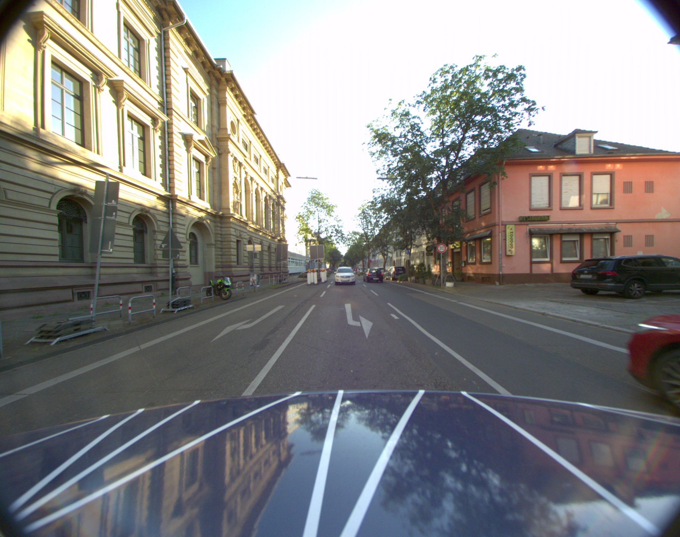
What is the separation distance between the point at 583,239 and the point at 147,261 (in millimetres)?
26760

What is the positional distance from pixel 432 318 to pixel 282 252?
20.5 m

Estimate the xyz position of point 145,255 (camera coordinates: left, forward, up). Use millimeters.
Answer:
(10433, 12707, 848)

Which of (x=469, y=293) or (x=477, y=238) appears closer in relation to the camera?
(x=469, y=293)

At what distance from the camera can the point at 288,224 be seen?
1758 inches

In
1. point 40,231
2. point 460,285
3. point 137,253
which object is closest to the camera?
point 40,231

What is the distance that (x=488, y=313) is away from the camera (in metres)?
8.28

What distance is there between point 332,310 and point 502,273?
13.0m

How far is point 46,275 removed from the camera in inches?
317

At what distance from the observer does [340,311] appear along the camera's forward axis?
9.03 m

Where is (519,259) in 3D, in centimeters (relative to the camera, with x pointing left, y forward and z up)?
(-1196, 1599, 75)

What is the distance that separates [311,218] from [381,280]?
21.0 metres

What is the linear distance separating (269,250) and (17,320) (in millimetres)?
23357

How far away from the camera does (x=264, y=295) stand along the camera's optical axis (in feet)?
50.5

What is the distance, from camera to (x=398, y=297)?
13.0 m

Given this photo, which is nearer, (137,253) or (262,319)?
(262,319)

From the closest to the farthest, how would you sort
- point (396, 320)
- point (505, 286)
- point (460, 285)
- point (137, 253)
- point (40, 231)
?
point (396, 320) → point (40, 231) → point (137, 253) → point (505, 286) → point (460, 285)

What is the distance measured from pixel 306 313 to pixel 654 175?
24.5m

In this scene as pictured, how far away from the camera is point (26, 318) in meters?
7.42

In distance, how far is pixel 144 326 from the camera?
23.6 ft

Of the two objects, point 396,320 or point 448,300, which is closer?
point 396,320

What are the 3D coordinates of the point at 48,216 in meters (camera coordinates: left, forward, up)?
(10.00, 8.15, 1.87)

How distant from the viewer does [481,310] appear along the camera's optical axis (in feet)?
29.0
